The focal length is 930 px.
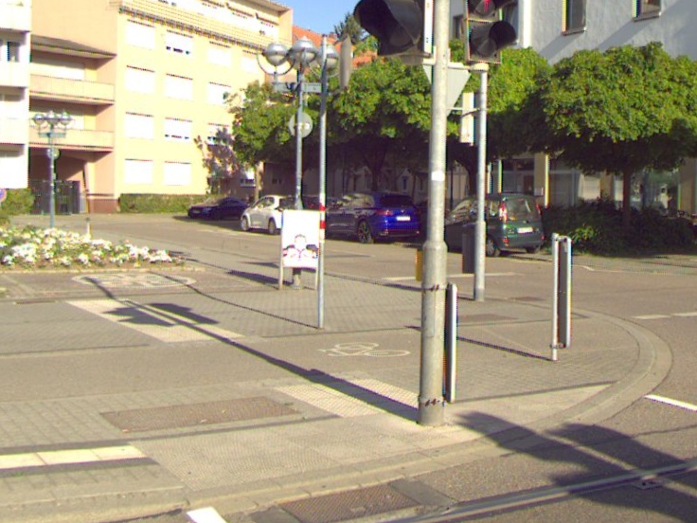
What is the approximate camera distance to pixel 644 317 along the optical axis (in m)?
11.8

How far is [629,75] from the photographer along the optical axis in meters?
24.4

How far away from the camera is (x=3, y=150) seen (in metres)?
48.0

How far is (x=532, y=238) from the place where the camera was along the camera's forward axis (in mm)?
26431

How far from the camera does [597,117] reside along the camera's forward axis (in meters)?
24.0

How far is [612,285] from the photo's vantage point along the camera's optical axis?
15.6 meters

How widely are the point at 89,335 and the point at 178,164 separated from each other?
54397 millimetres

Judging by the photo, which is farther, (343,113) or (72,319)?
(343,113)

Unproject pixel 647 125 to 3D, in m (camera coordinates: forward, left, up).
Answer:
(23.88, -7.75, 3.40)

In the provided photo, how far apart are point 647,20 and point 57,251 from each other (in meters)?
27.2

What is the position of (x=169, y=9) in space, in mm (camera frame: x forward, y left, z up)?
(60528, 11721, 15937)

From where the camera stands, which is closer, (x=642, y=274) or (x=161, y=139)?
(x=642, y=274)

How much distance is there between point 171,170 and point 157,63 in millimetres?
6883

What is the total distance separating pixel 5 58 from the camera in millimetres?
46207

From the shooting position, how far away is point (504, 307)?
12821 mm

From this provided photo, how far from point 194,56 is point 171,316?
5479cm

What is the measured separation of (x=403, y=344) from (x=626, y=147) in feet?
62.5

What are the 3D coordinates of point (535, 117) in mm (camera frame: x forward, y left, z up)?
(27072, -5510, 4061)

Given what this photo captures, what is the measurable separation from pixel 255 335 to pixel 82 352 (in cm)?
187

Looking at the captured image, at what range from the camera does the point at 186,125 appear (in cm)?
6318

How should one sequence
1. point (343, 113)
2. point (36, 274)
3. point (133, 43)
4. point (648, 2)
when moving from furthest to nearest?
point (133, 43) → point (648, 2) → point (343, 113) → point (36, 274)

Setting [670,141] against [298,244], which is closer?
[298,244]

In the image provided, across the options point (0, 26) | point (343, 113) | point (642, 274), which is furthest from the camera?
point (0, 26)
